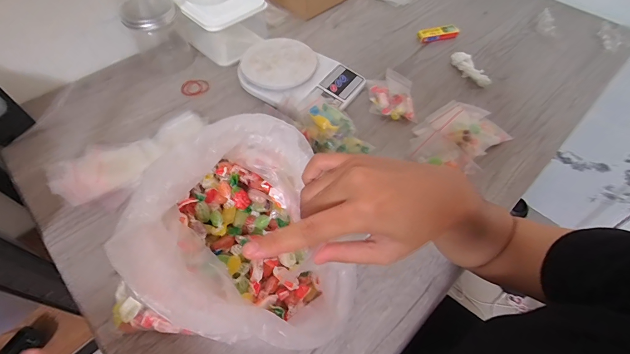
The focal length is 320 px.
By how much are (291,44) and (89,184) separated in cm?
39.8

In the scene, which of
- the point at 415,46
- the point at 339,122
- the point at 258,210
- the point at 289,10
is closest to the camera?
the point at 258,210

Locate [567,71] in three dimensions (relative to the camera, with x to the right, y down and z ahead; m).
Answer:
(0.474, -0.197, 0.593)

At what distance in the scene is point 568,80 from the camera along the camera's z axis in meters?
0.582

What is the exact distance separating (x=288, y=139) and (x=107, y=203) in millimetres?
278

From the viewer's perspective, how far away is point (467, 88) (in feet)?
1.901

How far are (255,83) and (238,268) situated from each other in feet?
1.058

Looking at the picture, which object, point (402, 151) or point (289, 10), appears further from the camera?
point (289, 10)

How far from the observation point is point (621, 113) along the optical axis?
79.2cm

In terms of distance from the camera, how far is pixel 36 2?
1.644 feet

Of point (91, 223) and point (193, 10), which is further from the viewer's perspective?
point (193, 10)

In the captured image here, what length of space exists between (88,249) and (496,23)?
873 millimetres

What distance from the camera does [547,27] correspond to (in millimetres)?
654

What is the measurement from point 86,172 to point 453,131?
0.503 metres

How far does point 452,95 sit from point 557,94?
190 millimetres

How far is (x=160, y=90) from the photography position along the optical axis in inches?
22.61

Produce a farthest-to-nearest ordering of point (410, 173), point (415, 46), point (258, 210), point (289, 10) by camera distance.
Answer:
1. point (289, 10)
2. point (415, 46)
3. point (258, 210)
4. point (410, 173)

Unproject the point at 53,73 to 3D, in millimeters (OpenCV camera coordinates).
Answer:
(-459, -181, 555)

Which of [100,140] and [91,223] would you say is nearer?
[91,223]

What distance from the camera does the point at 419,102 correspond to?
564mm

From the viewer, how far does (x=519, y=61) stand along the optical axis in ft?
2.013

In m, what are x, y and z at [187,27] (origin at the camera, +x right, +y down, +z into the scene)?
(-0.259, -0.304, 0.644)

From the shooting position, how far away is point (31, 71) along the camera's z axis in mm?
534
